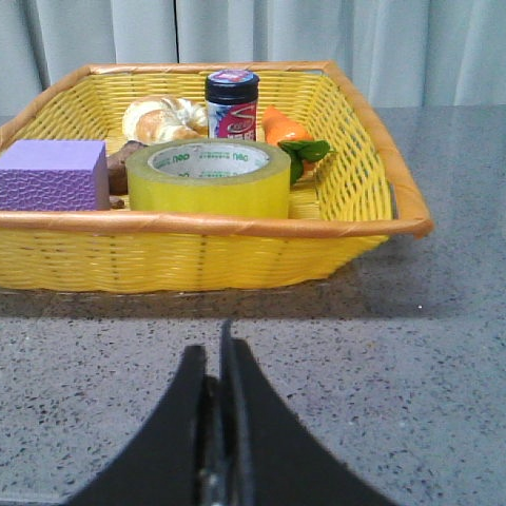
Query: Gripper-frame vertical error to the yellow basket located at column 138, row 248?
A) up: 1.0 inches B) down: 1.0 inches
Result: B
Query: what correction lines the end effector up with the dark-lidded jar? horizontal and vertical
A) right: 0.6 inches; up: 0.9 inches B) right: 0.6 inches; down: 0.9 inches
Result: A
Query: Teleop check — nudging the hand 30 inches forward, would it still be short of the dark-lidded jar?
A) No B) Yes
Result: A
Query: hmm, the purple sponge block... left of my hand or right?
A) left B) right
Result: A
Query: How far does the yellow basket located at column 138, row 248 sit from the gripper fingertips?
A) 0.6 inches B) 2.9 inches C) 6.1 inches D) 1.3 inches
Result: C
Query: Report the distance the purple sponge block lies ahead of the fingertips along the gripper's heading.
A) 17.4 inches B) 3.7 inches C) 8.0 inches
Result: C
